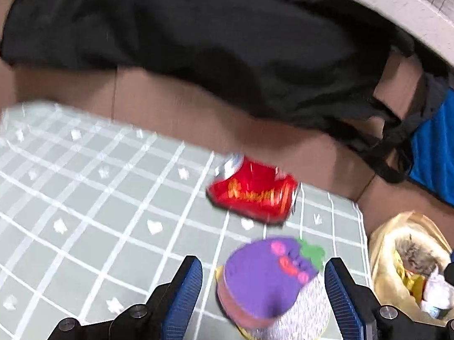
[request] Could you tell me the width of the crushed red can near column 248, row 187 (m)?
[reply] 0.095
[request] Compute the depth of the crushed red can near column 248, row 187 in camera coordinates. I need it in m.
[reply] 0.309
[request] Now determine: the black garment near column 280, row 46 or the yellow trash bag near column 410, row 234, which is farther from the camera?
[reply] yellow trash bag
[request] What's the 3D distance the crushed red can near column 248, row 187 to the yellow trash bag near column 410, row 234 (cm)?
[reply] 32.3
